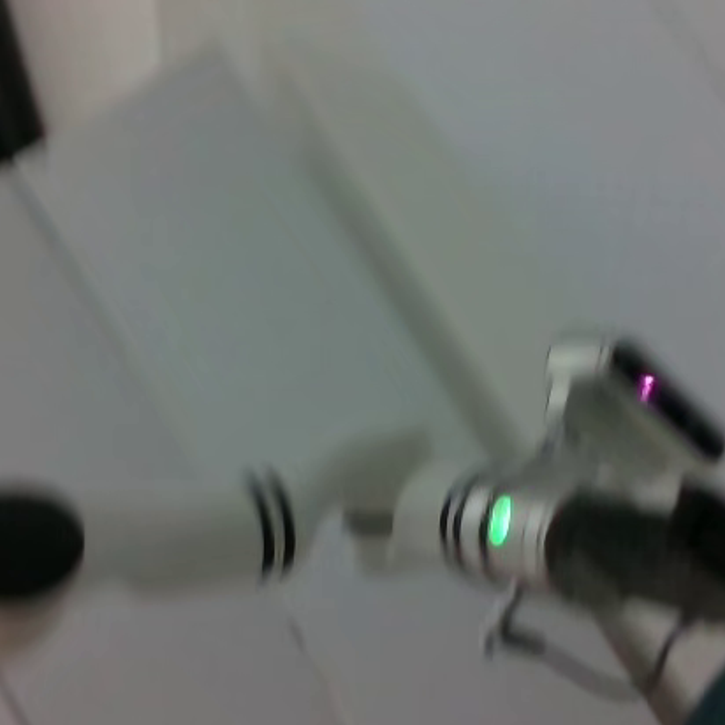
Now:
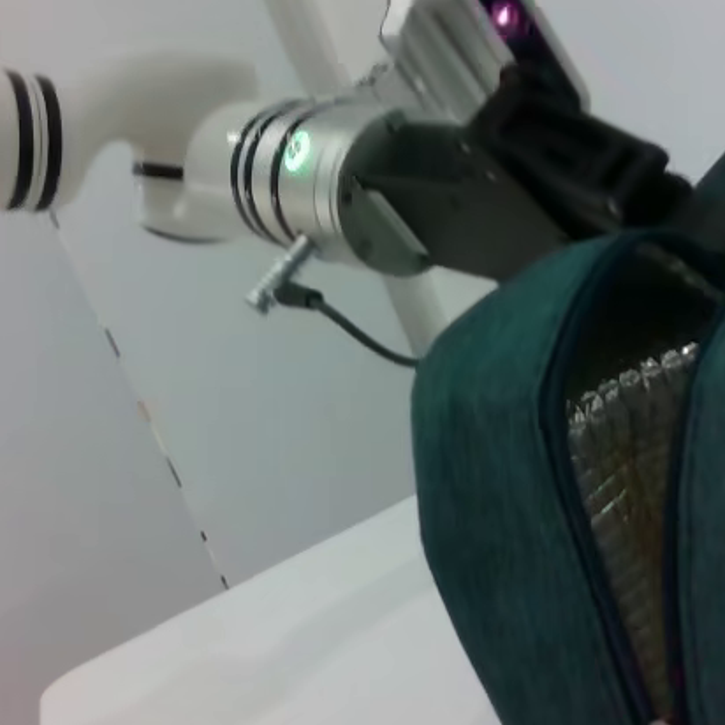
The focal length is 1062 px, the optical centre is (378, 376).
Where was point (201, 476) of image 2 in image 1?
out of view
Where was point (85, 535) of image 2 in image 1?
out of view
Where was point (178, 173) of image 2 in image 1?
[388, 526]
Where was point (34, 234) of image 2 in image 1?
hidden
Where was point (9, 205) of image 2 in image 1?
[258, 576]
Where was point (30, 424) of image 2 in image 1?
[232, 711]
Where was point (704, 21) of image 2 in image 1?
out of view
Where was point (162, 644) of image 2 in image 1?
out of view
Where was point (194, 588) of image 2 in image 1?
out of view
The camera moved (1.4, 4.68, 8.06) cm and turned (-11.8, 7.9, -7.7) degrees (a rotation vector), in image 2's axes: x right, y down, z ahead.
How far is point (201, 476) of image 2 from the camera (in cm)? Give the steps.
In image 1: out of view, so can't triangulate
Depth by eye: about 145.7 cm
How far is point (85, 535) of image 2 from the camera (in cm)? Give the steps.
In image 1: out of view, so can't triangulate
Depth by eye: about 142.9 cm
